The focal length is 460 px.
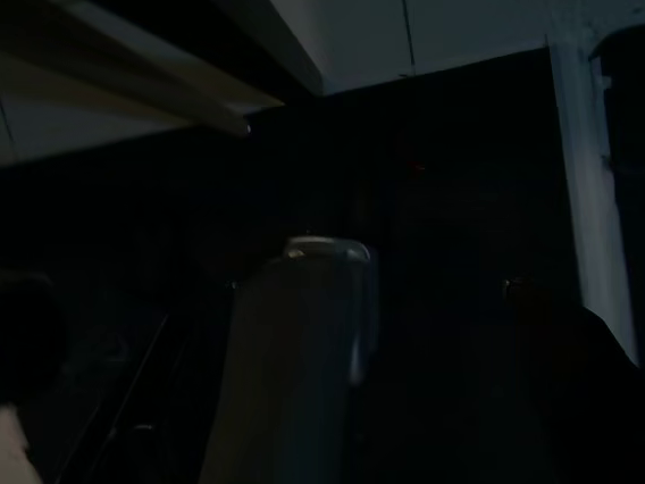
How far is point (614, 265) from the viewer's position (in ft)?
1.890

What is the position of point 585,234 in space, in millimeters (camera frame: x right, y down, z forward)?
(336, -9, 578)

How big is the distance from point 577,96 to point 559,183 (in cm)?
11.2

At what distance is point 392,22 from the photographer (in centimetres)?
59.2

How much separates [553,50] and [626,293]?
32.2 centimetres

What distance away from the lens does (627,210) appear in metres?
0.566

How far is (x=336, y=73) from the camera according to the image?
0.609 metres

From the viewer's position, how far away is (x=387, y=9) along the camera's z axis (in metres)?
0.589

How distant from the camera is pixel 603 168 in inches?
22.25

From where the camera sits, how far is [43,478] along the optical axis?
0.692 meters

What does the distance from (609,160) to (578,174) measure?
1.56 inches

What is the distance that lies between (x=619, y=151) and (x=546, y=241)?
141 mm

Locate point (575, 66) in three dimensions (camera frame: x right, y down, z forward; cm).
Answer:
(31.9, -22.2, 56.5)

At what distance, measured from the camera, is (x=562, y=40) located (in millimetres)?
559

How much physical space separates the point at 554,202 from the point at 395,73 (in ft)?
0.873

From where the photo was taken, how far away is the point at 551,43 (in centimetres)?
56.2

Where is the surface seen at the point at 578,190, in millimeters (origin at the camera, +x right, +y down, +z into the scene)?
(325, -65, 573)

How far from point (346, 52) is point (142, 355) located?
23.35 inches
